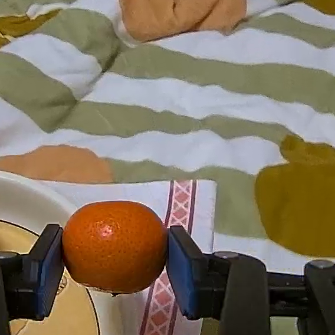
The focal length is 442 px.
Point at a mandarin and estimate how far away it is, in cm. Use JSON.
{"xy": [113, 246], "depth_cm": 12.5}
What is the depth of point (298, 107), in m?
0.570
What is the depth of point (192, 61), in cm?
66.5
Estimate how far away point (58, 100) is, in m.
0.601
